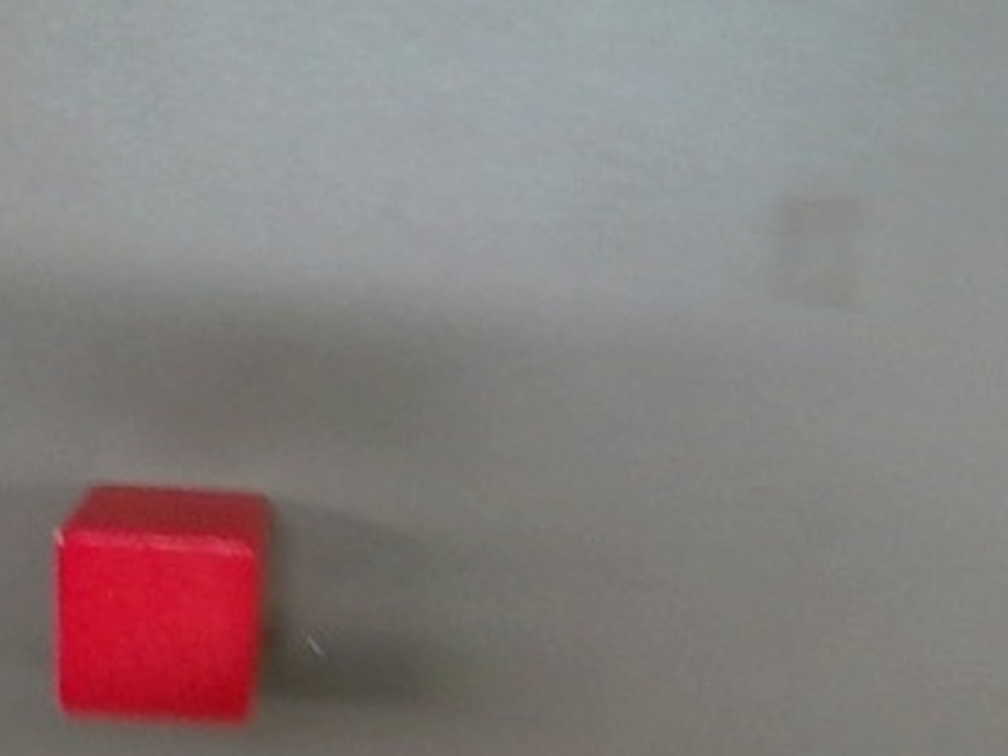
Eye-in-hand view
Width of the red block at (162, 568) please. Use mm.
Probably around 50 mm.
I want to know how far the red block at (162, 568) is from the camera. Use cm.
Around 33.2 cm.
